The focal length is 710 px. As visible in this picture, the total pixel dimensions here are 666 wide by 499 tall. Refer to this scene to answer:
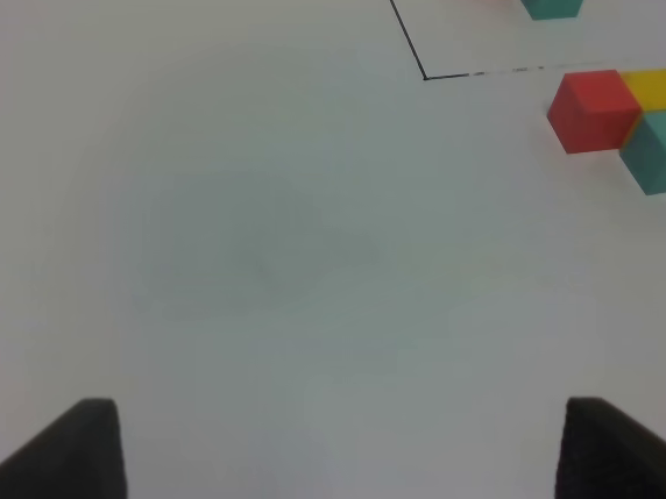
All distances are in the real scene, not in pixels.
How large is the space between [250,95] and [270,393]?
0.236 meters

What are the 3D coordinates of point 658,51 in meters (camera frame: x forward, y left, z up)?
(0.566, -0.256, 0.156)

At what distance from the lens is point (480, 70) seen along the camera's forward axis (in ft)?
1.789

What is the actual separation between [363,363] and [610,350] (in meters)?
0.140

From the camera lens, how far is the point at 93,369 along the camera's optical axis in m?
0.384

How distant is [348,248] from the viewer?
0.441m

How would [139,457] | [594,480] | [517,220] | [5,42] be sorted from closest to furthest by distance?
[594,480]
[139,457]
[517,220]
[5,42]

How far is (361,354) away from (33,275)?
199 mm

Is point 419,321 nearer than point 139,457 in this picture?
No

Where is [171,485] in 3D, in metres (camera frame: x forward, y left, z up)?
(0.350, 0.079, -0.116)

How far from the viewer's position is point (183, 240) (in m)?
0.439

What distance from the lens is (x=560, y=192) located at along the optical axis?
0.475 meters

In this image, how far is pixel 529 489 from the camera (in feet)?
1.176

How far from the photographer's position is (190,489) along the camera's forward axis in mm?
350

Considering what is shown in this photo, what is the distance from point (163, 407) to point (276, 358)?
0.213 feet

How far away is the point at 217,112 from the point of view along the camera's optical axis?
1.663 feet

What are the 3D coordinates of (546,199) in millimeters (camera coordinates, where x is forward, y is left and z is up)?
(471, -141, 33)

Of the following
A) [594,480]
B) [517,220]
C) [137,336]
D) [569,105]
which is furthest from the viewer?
[569,105]

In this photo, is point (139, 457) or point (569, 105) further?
point (569, 105)

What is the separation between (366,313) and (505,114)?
0.201 metres

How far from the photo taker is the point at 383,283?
0.426 metres

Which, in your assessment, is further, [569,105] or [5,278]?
[569,105]

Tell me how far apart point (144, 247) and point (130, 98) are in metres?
0.136
